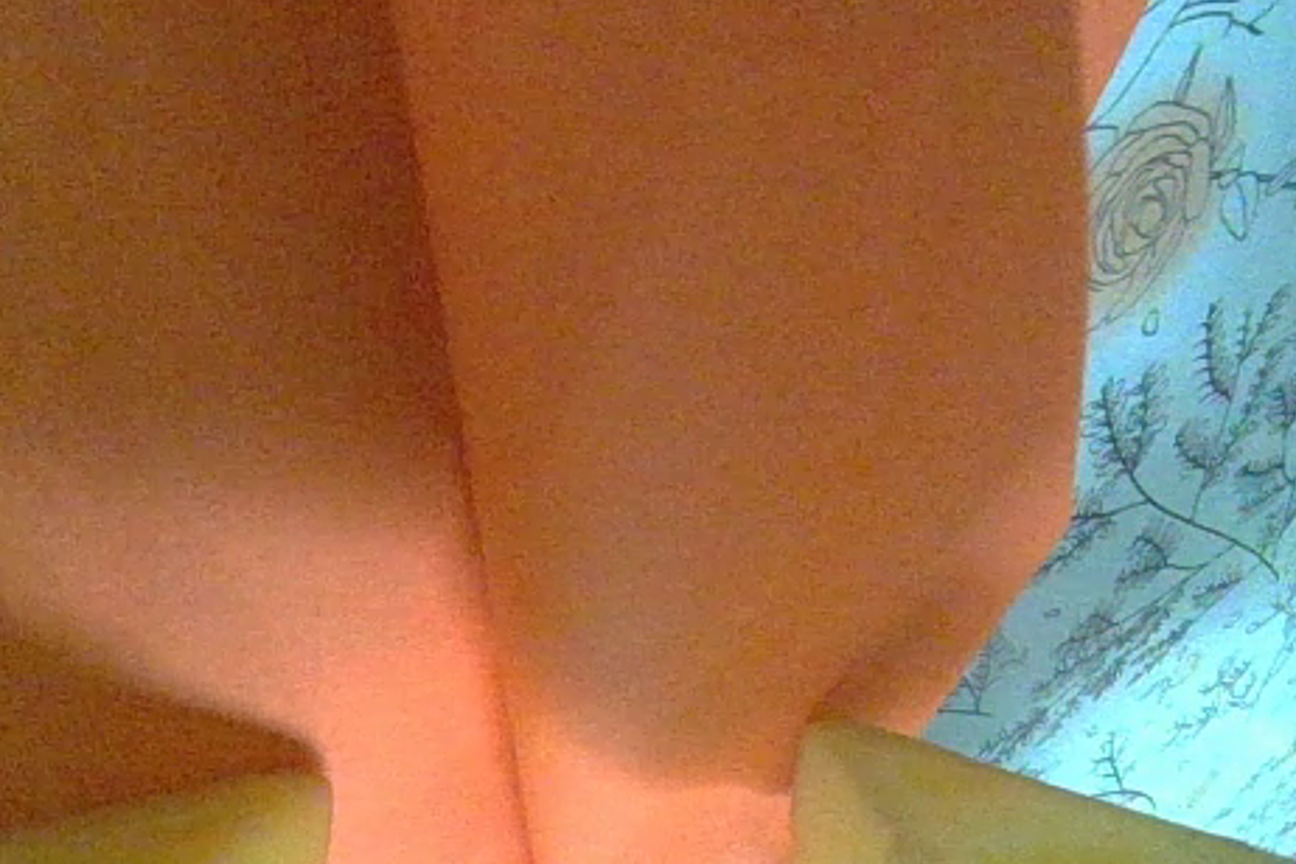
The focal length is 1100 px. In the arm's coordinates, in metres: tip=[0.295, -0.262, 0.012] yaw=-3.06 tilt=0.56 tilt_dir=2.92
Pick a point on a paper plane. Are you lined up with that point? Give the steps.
Paper plane: pixel (733, 186)
Where the gripper would land: (535, 779)
Error right in the image ≈ 0.018 m
Error up in the image ≈ 0.049 m
Image right, in the arm's axes = (cos(yaw), sin(yaw)) = (cos(-3.06), sin(-3.06)) = (-0.997, -0.082)
Image up, in the arm's axes = (-sin(yaw), cos(yaw)) = (0.082, -0.997)
Move = error right × image right + error up × image up = 0.018 × (-0.997, -0.082) + 0.049 × (0.082, -0.997) = (-0.014, -0.050) m
New position = tip + move = (0.295, -0.262) + (-0.014, -0.050) = (0.281, -0.312) m
Length of the move = √((-0.014)² + (-0.050)²) = 0.052 m
Lined up (within 0.02 m)? 0.052 ≥ 0.02, so no
